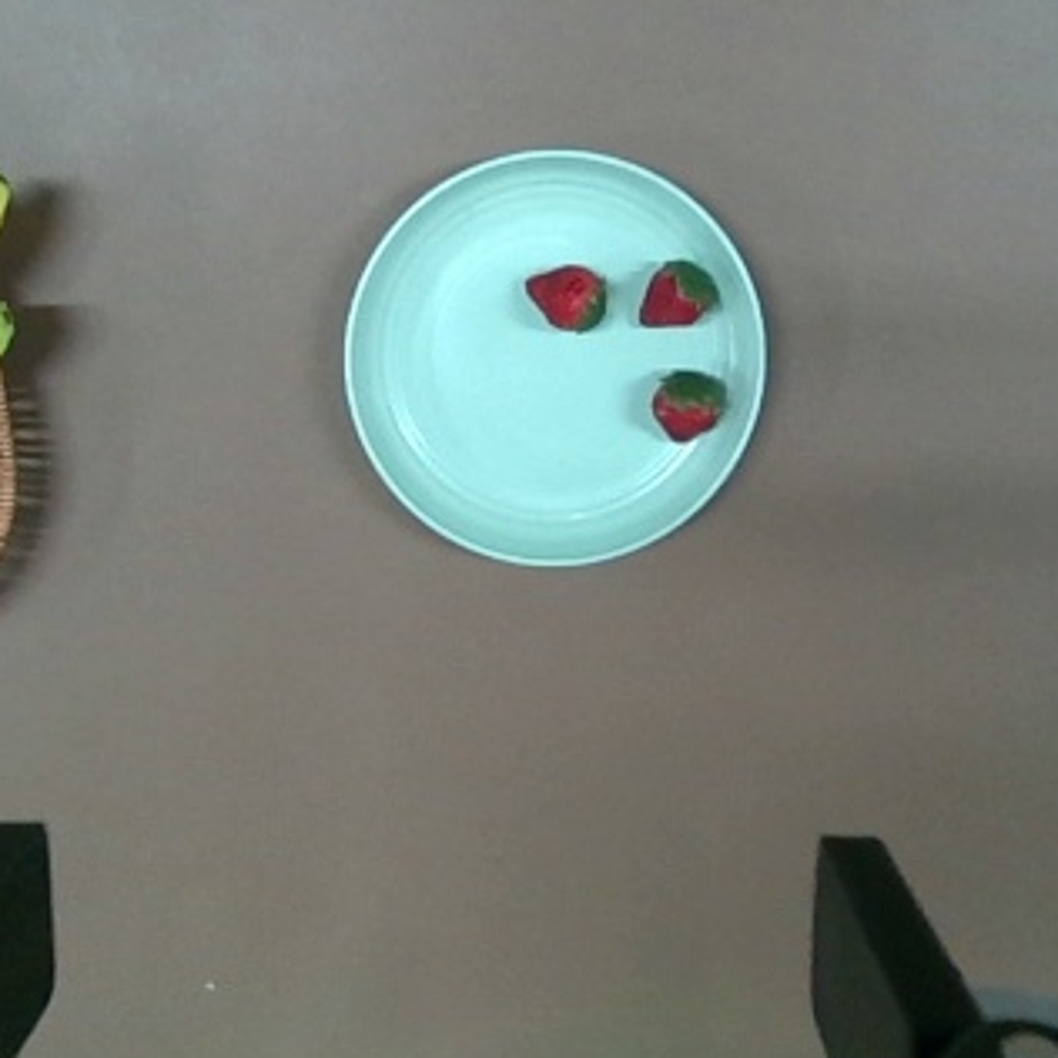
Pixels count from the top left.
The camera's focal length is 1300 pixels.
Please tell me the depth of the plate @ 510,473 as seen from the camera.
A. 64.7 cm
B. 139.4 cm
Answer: A
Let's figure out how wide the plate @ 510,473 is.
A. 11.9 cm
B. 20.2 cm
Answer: B
